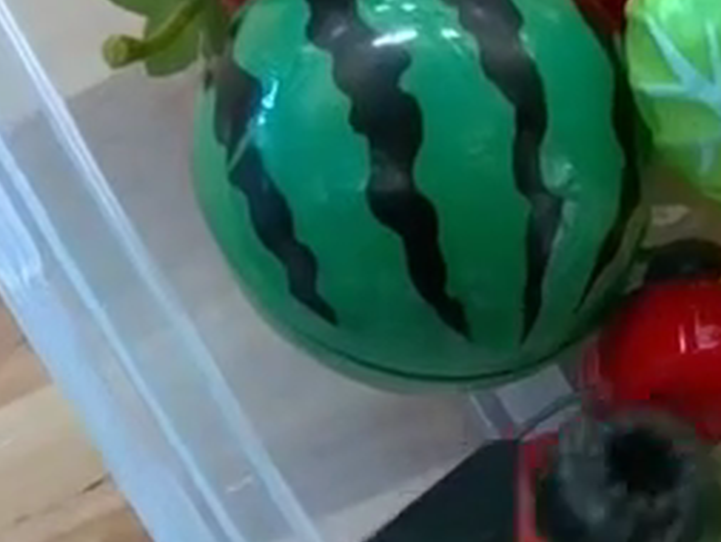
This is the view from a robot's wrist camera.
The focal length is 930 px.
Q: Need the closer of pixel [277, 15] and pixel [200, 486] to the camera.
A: pixel [277, 15]
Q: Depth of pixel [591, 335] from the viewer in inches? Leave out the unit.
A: 4.9
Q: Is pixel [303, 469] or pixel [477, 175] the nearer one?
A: pixel [477, 175]
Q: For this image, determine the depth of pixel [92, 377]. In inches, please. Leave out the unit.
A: 7.2
